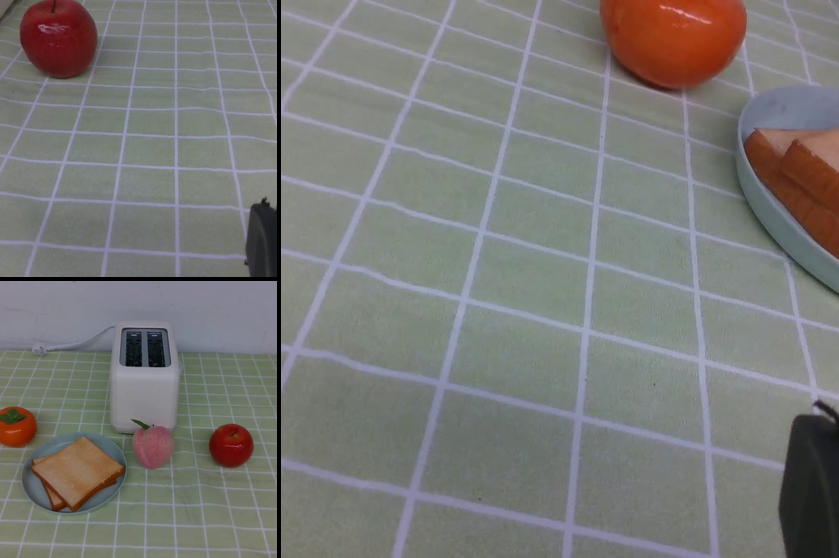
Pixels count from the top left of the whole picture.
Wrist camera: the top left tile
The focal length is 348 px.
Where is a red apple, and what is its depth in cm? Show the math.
Position in the image: (59, 37)
Edge pixels: (20, 39), (97, 39)
Span in pixels = 97 − 20 = 77 px
True span ≈ 7.9 cm
Depth = focal length × true span / span in pixels = 348 × 7.9 / 77 = 35.7 cm
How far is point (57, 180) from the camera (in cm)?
28.0
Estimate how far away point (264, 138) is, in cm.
31.5
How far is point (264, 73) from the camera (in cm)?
39.1
